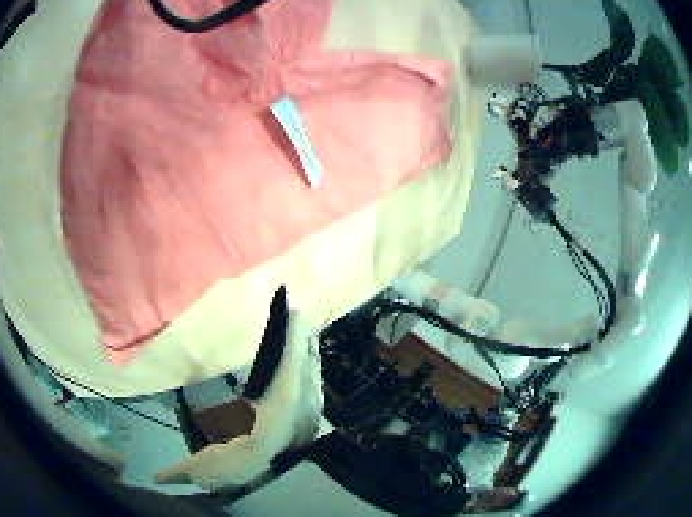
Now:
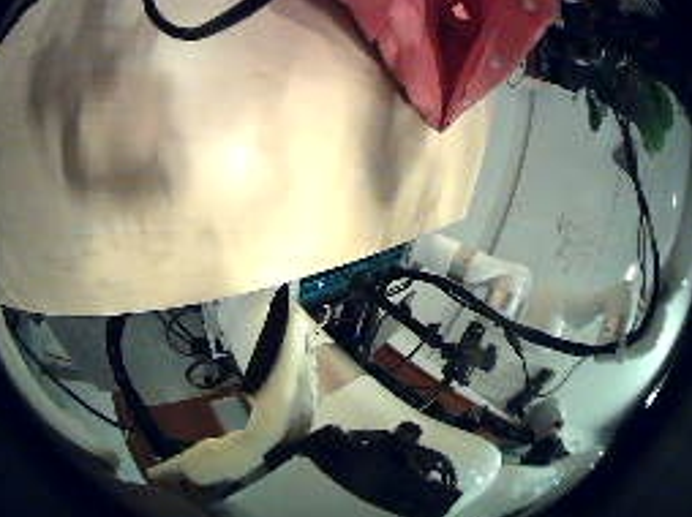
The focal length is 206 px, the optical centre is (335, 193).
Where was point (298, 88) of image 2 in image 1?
[229, 286]
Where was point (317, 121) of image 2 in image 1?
[251, 291]
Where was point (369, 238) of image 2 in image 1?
[328, 313]
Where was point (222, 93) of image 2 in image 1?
[191, 309]
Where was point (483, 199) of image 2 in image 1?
[489, 196]
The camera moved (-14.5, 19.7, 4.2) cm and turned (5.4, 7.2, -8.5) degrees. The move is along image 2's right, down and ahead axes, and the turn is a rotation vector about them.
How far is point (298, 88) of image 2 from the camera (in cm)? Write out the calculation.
Same point in image 1: (229, 286)
Lens distortion: too large to triangulate
Depth by eye ≈ 15.3 cm
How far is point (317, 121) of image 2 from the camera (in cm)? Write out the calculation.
Same point in image 1: (251, 291)
Lens distortion: too large to triangulate
Depth by eye ≈ 17.5 cm
